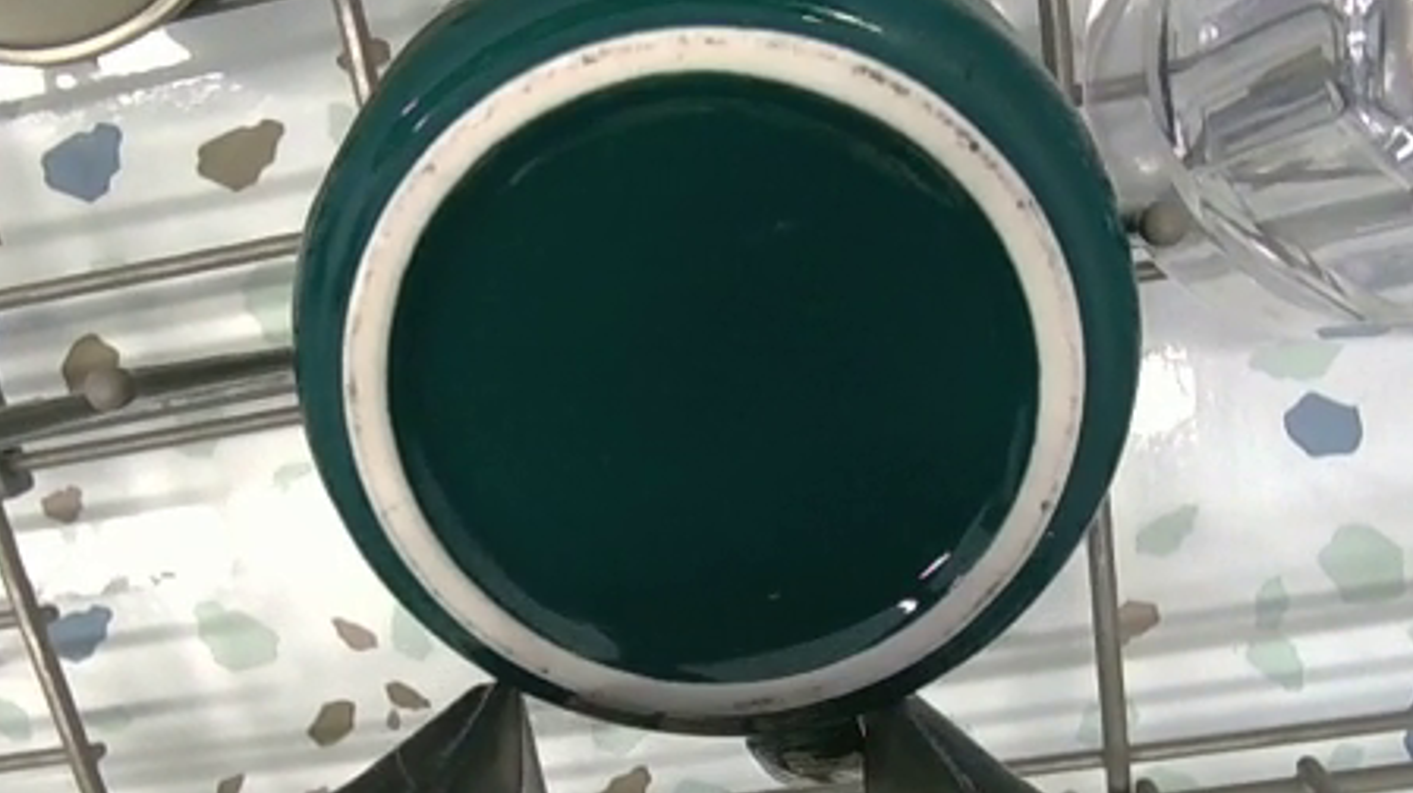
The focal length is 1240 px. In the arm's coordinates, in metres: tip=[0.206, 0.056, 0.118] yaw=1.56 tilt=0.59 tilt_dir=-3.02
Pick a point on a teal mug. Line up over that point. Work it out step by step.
Teal mug: at (715, 309)
Going straight down, the gripper lands at: (742, 502)
Offset right in the image ≈ 0.004 m
Offset up in the image ≈ 0.050 m
Image right, in the arm's axes = (cos(yaw), sin(yaw)) = (cos(1.56), sin(1.56)) = (0.011, 1.000)
Image up, in the arm's axes = (-sin(yaw), cos(yaw)) = (-1.000, 0.011)
Move = offset right × image right + offset up × image up = 0.004 × (0.011, 1.000) + 0.050 × (-1.000, 0.011) = (-0.050, 0.005) m
Target = tip + move = (0.206, 0.056) + (-0.050, 0.005) = (0.156, 0.061) m
Distance to move = √((-0.050)² + 0.005²) = 0.050 m
Already lined up (within 0.02 m)? 0.050 ≥ 0.02, so no
